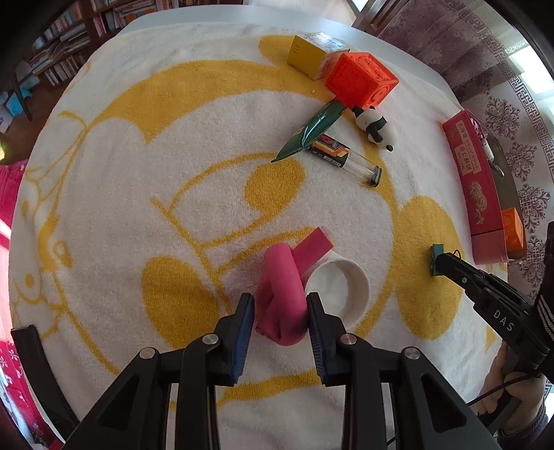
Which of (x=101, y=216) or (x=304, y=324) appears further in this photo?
(x=101, y=216)

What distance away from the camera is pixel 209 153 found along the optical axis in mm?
151

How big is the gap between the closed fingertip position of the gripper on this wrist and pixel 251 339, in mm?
38

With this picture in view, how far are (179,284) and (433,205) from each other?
10.40 inches

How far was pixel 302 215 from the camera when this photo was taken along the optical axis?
159 mm

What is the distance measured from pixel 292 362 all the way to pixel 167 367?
102 millimetres

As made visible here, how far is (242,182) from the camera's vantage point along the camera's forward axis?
153 millimetres

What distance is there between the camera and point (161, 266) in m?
0.131

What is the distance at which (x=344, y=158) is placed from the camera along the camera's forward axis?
166mm

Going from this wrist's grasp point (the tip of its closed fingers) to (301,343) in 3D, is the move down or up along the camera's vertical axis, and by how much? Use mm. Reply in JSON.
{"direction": "down", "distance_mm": 38}

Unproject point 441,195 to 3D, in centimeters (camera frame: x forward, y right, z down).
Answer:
(20.5, 20.1, -6.0)

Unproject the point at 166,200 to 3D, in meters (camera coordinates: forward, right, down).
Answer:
(0.139, -0.084, -0.032)

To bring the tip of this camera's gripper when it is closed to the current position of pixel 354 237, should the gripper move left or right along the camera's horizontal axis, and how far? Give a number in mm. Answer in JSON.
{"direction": "right", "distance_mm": 60}

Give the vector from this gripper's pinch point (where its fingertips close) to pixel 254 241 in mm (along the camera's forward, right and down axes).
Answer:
(18, -18, -36)

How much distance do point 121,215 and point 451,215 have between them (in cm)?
34.6

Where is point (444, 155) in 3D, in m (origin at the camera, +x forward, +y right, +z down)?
(0.222, 0.239, -0.129)

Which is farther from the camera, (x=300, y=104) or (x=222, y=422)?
(x=300, y=104)

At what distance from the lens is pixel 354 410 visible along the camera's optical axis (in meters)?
0.042

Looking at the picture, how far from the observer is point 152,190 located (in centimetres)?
13.7

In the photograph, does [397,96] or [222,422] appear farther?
[397,96]

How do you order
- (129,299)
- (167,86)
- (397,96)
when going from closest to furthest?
(129,299) → (167,86) → (397,96)

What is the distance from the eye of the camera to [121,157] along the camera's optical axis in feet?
0.439

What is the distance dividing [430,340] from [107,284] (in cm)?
30.5

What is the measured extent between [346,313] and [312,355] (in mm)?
42

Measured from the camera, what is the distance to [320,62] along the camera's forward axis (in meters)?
0.160

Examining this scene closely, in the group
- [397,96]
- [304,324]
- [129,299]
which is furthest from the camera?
[397,96]

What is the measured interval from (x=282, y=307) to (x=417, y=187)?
20.0cm
